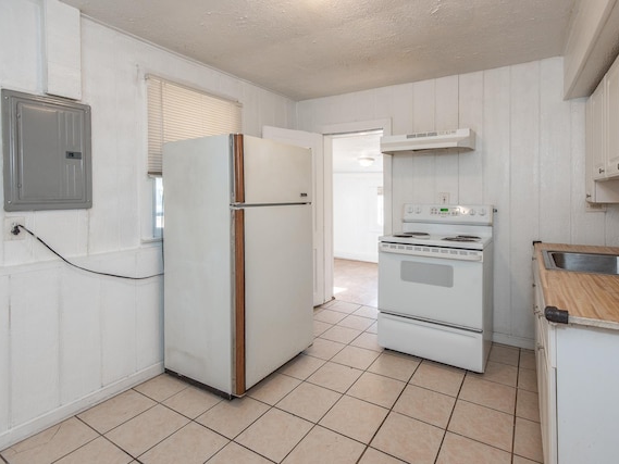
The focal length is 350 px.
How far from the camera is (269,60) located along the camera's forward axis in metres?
2.86

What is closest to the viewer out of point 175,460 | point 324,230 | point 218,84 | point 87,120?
point 175,460

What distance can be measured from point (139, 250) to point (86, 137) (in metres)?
0.78

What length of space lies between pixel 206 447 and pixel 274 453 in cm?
37

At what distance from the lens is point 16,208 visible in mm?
1923

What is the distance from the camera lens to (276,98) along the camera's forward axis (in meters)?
3.77

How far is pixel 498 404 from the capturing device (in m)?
2.12

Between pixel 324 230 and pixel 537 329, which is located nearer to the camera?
pixel 537 329

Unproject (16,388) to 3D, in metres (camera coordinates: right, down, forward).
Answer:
(-1.55, 0.83, 1.94)

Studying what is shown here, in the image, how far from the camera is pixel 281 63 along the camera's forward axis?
9.59 ft

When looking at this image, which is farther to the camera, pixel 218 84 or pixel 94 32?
pixel 218 84

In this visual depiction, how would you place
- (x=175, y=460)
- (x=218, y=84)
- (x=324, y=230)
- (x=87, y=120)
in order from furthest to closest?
(x=324, y=230)
(x=218, y=84)
(x=87, y=120)
(x=175, y=460)

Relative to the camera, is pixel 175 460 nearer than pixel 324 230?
Yes

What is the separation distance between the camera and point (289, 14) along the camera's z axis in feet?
6.99

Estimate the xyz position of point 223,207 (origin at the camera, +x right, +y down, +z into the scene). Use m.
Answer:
(-0.52, -0.15, 2.18)

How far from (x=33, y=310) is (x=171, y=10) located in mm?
1878

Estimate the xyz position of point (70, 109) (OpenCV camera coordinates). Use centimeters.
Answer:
(-139, -71, 211)

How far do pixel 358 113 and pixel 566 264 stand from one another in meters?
2.35

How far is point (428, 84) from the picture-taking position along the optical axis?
322 centimetres

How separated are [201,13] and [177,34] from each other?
357 millimetres

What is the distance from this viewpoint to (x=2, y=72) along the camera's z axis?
6.20 feet

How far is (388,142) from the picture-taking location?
3051mm

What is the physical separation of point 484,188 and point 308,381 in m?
2.18
